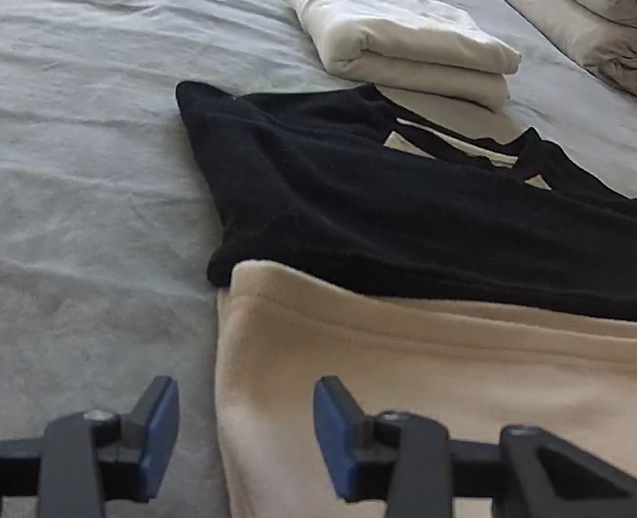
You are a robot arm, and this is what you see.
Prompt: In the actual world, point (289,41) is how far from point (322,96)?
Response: About 4.6 inches

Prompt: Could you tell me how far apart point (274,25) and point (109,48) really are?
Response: About 6.7 inches

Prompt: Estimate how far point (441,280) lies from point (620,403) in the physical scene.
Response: About 4.6 inches

